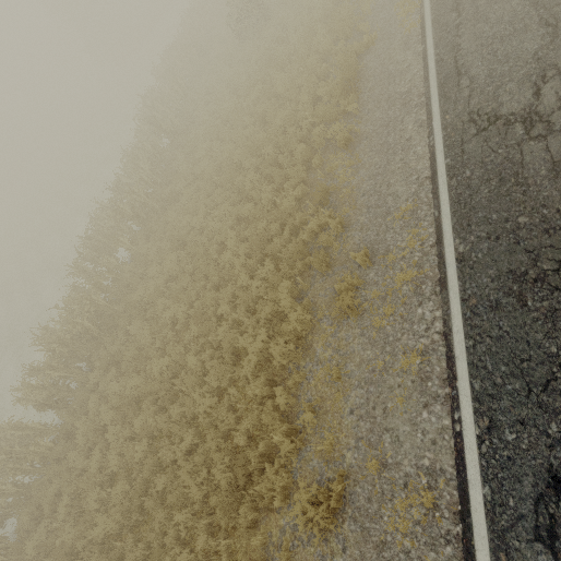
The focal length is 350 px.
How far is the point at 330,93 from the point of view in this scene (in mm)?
11106

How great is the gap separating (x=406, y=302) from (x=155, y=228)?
11901mm

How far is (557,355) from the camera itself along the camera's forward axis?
450 centimetres

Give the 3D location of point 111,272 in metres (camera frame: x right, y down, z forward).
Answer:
(-6.82, -0.37, 14.75)

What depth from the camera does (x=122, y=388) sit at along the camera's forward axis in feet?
37.7

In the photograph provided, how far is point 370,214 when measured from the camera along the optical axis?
8.02 metres

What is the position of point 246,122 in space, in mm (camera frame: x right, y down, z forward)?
(-1363, -6464, 14169)

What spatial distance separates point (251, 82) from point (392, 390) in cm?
1443

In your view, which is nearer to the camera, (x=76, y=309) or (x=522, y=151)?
(x=522, y=151)

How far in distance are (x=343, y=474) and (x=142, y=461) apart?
19.7 ft

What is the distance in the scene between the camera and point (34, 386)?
13.0m

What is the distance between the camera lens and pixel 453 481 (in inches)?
192

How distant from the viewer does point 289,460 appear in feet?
22.2

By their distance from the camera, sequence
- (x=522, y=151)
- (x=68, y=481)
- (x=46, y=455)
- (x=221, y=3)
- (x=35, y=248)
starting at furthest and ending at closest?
(x=35, y=248) → (x=221, y=3) → (x=46, y=455) → (x=68, y=481) → (x=522, y=151)

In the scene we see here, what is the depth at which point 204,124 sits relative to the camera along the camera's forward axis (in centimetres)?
1678

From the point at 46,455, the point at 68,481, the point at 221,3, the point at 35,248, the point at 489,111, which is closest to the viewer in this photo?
the point at 489,111

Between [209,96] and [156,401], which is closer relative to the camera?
[156,401]

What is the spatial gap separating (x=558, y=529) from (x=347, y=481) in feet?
9.20

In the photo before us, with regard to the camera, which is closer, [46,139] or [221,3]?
[221,3]

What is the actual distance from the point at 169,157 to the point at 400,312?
1603 cm

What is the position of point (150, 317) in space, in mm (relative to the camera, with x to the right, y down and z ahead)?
(-4563, 1266, 12757)

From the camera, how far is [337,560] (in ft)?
18.0

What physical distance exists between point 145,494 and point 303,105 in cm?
1223
